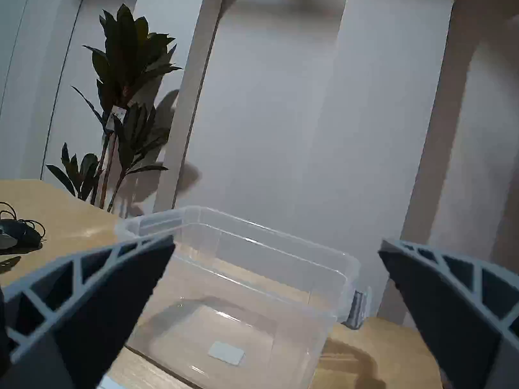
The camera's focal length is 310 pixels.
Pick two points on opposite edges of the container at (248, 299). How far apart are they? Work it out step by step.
Real size ≈ 23.4 cm
Edges: (195, 383), (248, 221)
Apparent size = sqrt((248 - 195)^2 + (383 - 221)^2) = 170 px
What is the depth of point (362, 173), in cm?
141.9
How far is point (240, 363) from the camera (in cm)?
30.7
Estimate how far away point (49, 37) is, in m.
2.122
